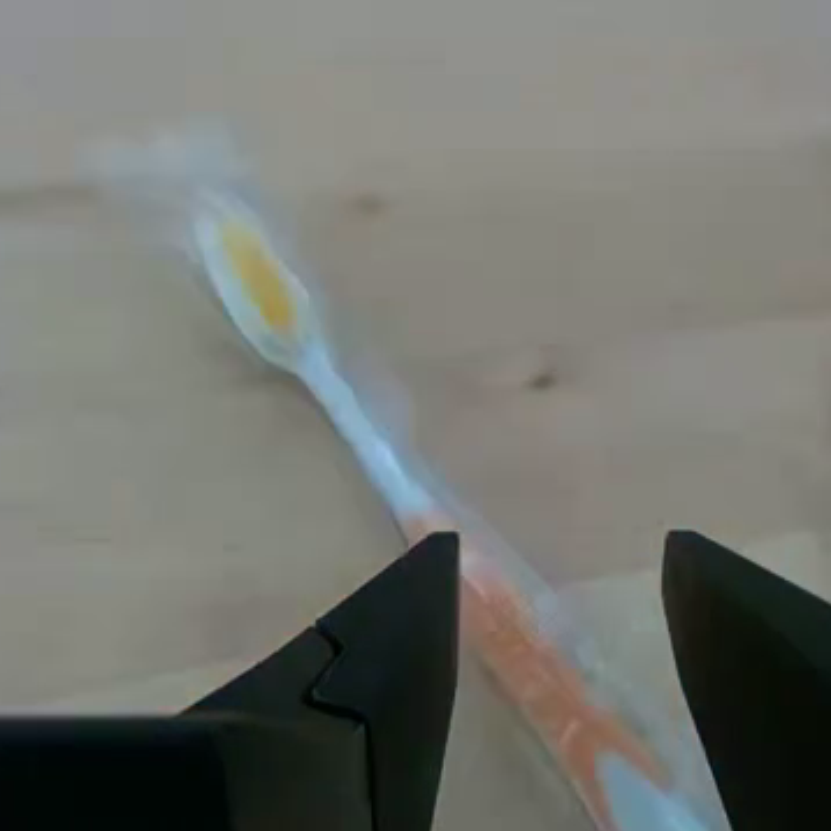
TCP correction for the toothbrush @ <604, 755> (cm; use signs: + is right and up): (1, -4)
